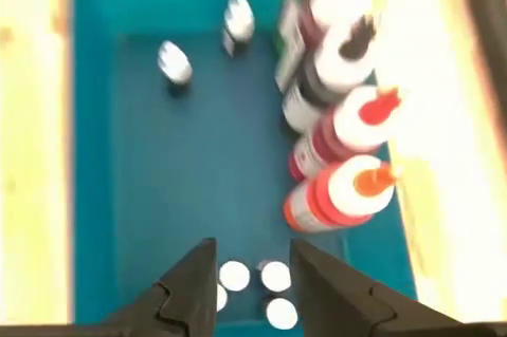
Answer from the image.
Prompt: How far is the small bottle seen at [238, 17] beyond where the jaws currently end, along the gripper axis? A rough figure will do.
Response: 17 cm or so.

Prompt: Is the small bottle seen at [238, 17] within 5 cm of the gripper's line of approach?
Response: no

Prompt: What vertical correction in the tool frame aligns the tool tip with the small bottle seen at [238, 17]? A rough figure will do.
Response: The gripper should go 9 cm up.

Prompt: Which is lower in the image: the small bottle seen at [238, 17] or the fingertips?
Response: The fingertips are lower in the image.

